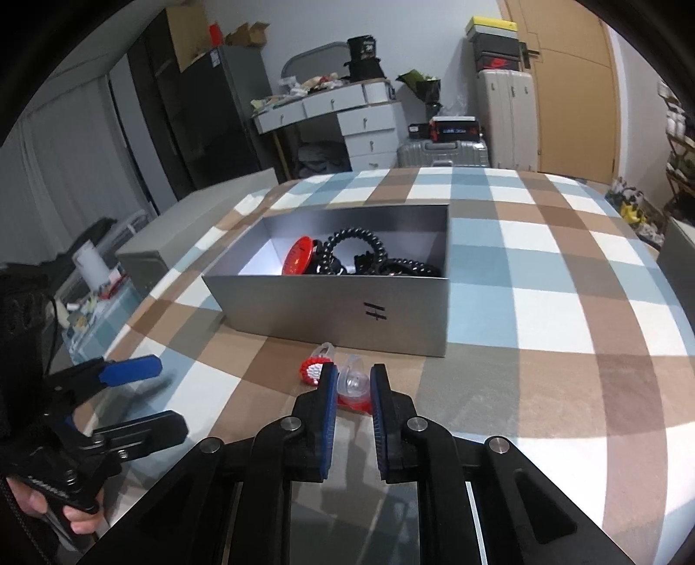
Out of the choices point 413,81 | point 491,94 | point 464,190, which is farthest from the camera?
point 413,81

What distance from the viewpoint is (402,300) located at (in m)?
0.140

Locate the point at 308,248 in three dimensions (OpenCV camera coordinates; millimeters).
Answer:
(-35, -40, 197)

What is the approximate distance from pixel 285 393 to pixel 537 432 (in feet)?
0.524

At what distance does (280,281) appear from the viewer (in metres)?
0.160

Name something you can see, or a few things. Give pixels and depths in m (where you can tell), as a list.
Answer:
- gripped ring (354,384)
- checked tablecloth (542,304): 0.173 m

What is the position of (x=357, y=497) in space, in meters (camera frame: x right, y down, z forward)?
(0.001, 0.100, 0.111)

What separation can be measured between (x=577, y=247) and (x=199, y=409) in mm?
388

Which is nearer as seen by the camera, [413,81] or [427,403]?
[427,403]

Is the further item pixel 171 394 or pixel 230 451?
pixel 171 394

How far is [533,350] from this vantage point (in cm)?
14.8

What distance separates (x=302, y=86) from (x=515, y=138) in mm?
1348

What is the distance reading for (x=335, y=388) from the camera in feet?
0.343

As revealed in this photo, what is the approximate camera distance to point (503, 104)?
3.097 feet

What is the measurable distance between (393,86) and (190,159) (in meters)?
1.824

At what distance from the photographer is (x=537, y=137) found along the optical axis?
100.1 cm

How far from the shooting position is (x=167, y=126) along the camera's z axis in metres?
1.611

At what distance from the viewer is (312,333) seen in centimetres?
18.8
